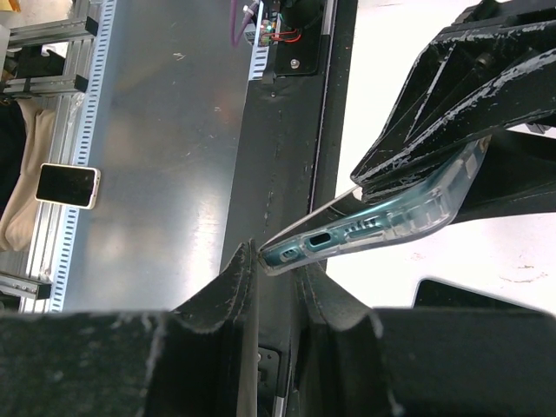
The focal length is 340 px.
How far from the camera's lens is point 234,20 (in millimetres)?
547

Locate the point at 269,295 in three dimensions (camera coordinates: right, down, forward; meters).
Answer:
(-0.014, 0.121, 0.483)

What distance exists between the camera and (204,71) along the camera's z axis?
1.871ft

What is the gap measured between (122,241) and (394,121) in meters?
0.54

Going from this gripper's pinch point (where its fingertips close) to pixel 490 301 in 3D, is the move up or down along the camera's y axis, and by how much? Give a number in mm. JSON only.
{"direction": "down", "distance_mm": 87}

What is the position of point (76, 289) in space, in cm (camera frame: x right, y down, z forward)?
(-37.4, 14.5, 61.7)

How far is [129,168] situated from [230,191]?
21.5cm

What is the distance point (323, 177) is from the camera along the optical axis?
18.94 inches

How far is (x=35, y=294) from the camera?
62.0 centimetres

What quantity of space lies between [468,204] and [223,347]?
165 millimetres

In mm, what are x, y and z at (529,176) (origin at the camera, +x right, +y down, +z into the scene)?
(113, -15, 151)

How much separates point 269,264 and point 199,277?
42.6 centimetres

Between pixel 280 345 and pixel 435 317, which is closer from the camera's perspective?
pixel 435 317

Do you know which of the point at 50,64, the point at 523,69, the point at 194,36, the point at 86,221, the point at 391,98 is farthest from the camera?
the point at 50,64

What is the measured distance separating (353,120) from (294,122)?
8.7 cm

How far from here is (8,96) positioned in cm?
72.8

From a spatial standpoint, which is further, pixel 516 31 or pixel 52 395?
pixel 516 31

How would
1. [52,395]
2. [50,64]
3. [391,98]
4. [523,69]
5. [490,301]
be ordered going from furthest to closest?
[50,64]
[391,98]
[490,301]
[523,69]
[52,395]

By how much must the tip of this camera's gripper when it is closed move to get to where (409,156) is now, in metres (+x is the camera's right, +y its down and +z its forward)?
(0.066, -0.044, 0.017)

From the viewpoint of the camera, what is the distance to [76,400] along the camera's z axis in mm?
29

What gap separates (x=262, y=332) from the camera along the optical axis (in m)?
0.48

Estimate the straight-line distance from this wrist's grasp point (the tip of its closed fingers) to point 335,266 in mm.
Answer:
322

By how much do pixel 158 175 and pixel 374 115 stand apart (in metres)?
0.36

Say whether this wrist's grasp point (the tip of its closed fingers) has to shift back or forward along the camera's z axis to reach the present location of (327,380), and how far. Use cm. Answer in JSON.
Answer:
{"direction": "back", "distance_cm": 9.4}

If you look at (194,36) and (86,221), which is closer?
(194,36)

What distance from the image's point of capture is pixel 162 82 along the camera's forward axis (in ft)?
1.97

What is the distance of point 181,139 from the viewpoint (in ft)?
1.88
